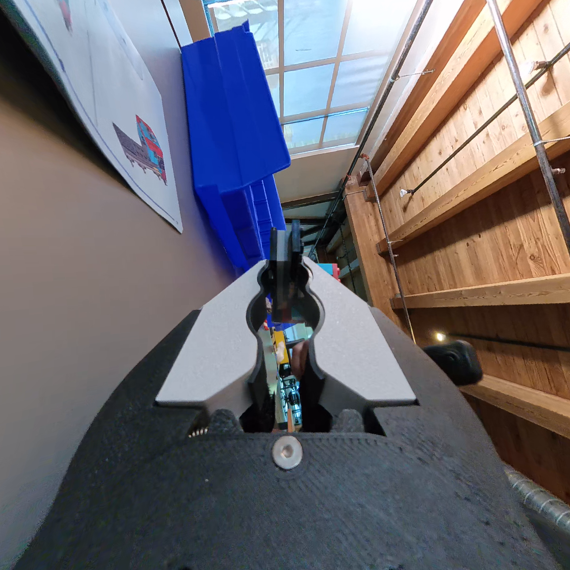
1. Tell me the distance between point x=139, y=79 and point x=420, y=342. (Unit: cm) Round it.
Roughly 544 centimeters in a straight line.
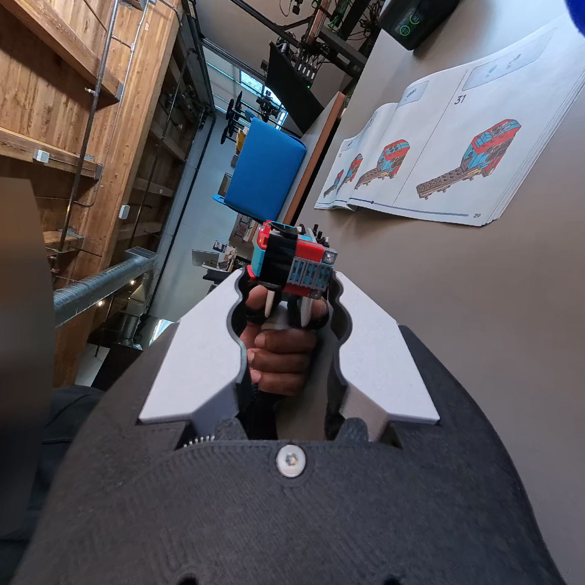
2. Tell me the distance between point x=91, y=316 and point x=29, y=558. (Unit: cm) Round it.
Roughly 564 centimeters in a straight line.
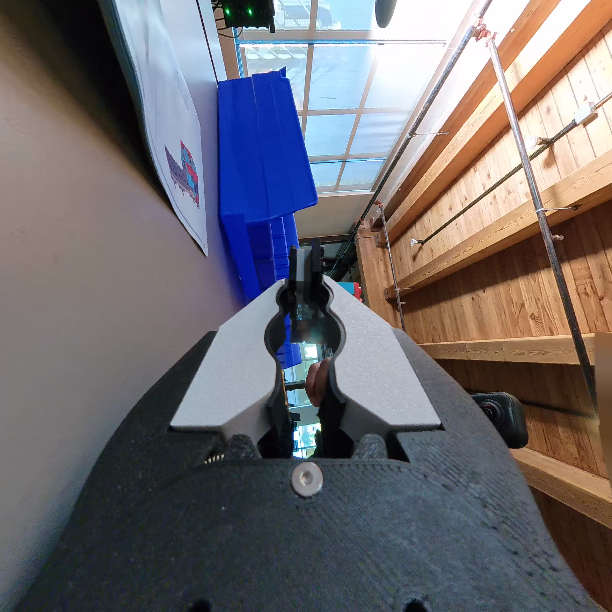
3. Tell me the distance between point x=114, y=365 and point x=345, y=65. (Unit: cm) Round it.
Roughly 354 centimeters in a straight line.
